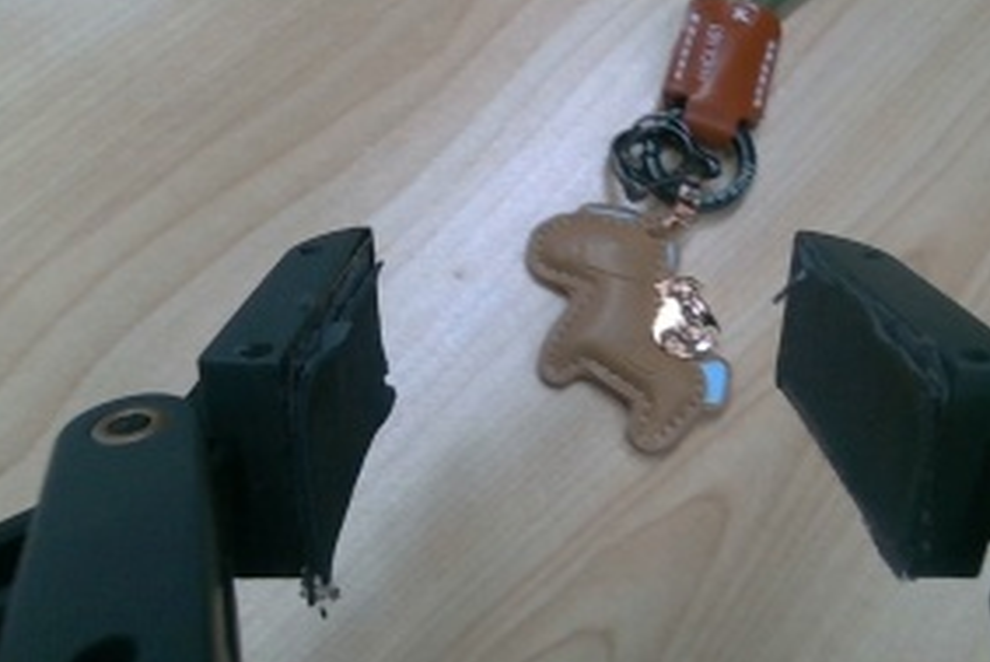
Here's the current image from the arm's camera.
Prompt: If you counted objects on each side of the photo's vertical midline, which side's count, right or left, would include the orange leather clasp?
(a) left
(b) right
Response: b

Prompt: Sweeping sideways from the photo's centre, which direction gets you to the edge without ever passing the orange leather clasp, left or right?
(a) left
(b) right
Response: a

